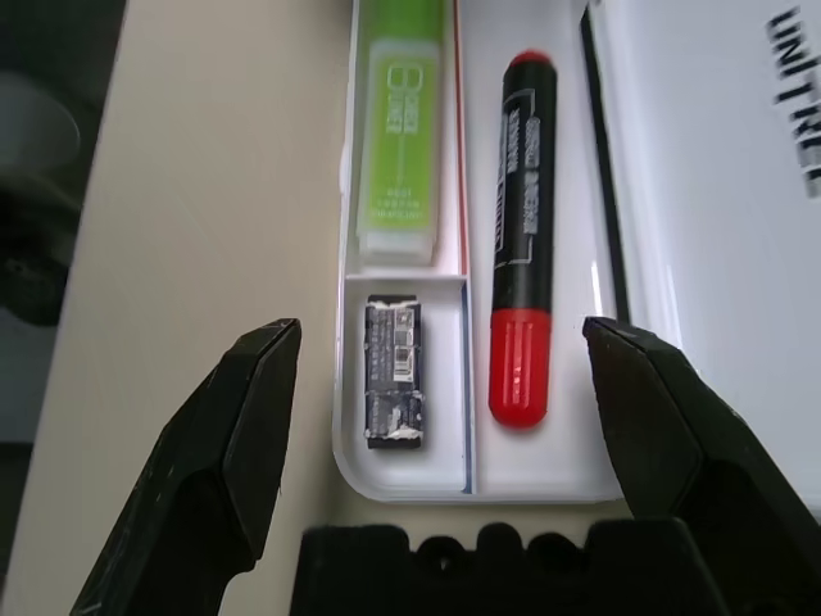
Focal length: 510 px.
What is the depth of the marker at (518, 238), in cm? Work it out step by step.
Physical span ≈ 1.6 cm
Endpoints: (496, 238), (552, 240)
Span in pixels = √((552 - 496)² + (240 - 238)²) = 56 px
Depth = focal length · physical span / span in pixels = 510 · 1.6 / 56 = 14.6 cm
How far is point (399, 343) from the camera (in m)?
0.142
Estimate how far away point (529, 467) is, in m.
0.138
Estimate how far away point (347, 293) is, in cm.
15.4
